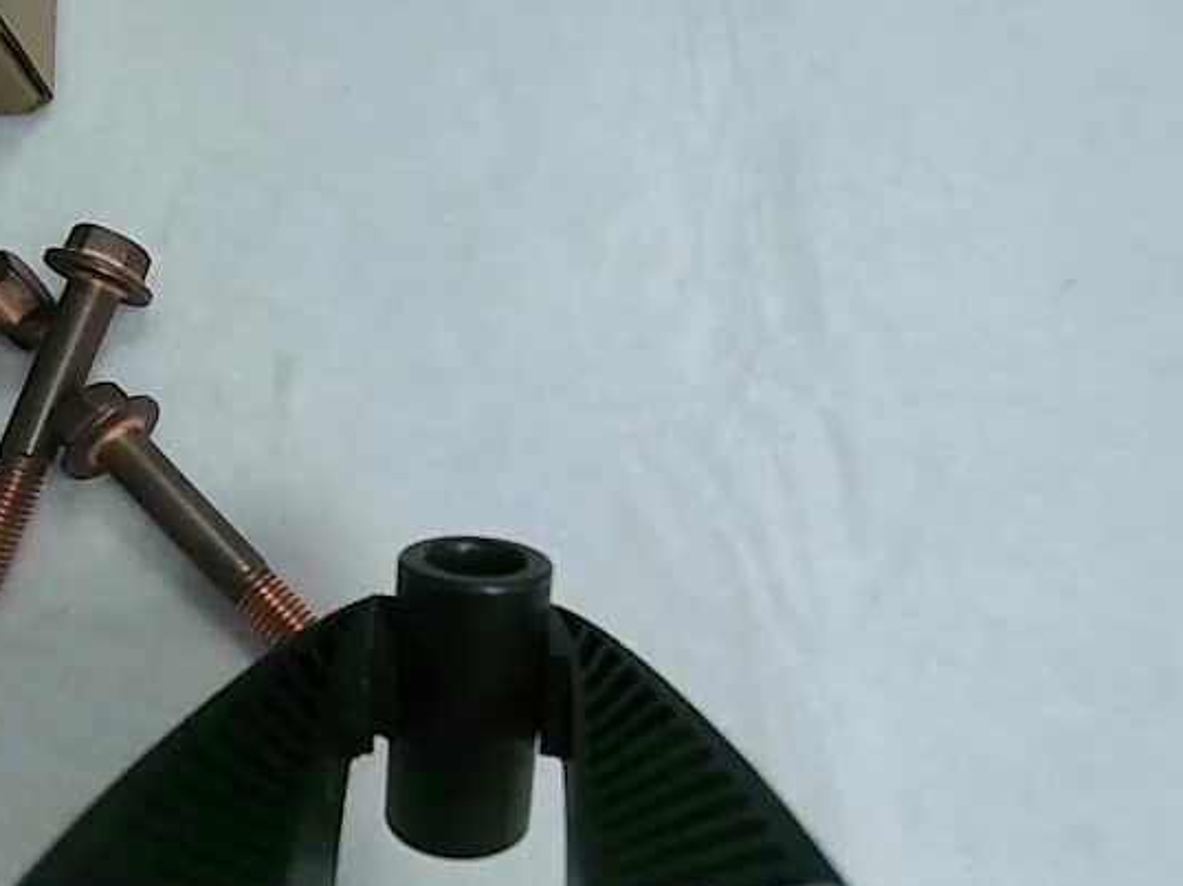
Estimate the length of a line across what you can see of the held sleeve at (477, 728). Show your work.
Physical size ≈ 4.3 cm
Edges: (469, 857), (490, 539)
Apparent size = √((490 − 469)² + (857 − 539)²) = 319 px
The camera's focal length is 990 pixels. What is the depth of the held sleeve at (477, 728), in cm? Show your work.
Depth = focal length × physical size / apparent size = 990 × 4.3 / 319 = 13.3 cm
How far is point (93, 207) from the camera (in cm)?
20.8
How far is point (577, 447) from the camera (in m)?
0.194
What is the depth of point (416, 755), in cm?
12.9
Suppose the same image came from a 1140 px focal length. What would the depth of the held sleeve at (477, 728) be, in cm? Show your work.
Depth = focal length × physical size / apparent size = 1140 × 4.3 / 319 = 15.4 cm
